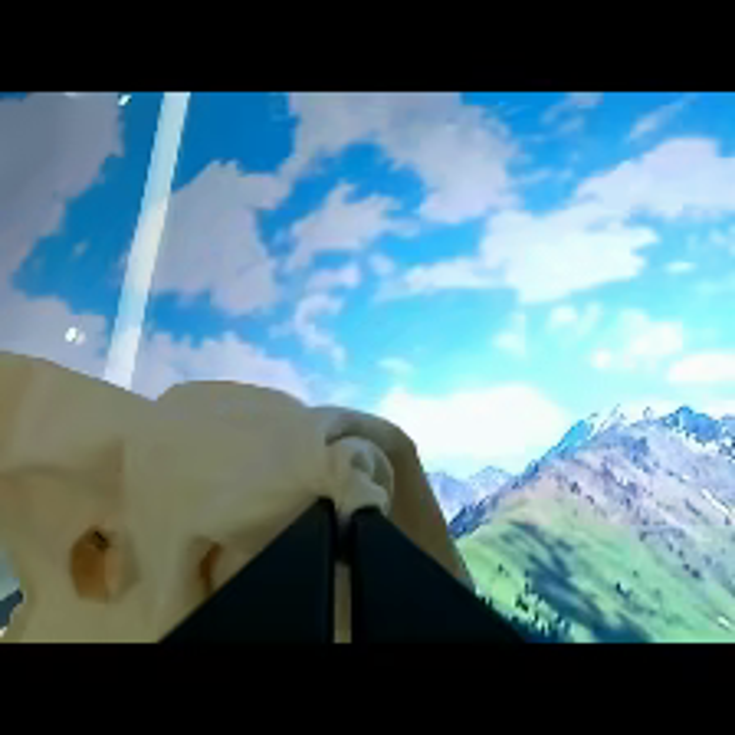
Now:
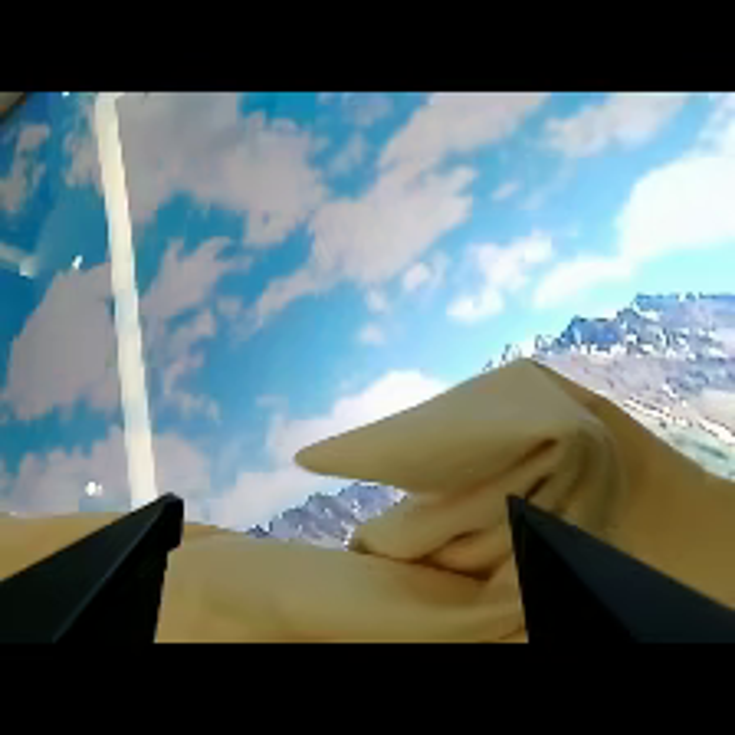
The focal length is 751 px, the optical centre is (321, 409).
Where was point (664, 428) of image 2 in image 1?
[727, 525]
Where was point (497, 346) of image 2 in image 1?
[610, 401]
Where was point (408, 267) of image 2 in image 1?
[559, 303]
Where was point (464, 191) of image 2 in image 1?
[636, 256]
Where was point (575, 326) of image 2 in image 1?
[682, 413]
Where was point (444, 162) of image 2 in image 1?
[628, 221]
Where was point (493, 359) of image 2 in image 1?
[601, 412]
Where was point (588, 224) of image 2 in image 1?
[733, 335]
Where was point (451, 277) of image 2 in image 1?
[594, 324]
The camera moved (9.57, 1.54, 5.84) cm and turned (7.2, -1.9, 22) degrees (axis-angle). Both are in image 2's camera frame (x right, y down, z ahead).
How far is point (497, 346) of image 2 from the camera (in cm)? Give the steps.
Match in image 1: (610, 401)
Lens distortion: small
Without the rotation = (610, 401) rotated by (-7.2, 1.9, -22) degrees = (631, 380)
Shift in x = 631 − 497 = 134 px
Pixels from centre = 631 − 321 = 310 px
Depth = (focal length × move right − pixels from centre × move ahead) ÷ shift = (751 × 9.57 − 310 × 5.84) ÷ 134 = (7187.07 − 1810.4) ÷ 134 = 5376.67 ÷ 134 = 40.1 cm
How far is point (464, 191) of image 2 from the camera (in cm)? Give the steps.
Match in image 1: (636, 256)
Lens distortion: small
Without the rotation = (636, 256) rotated by (-7.2, 1.9, -22) degrees = (594, 240)
Shift in x = 594 − 464 = 130 px
Pixels from centre = 594 − 321 = 273 px
Depth = (focal length × move right − pixels from centre × move ahead) ÷ shift = (751 × 9.57 − 273 × 5.84) ÷ 130 = (7187.07 − 1594.32) ÷ 130 = 5592.75 ÷ 130 = 43.0 cm
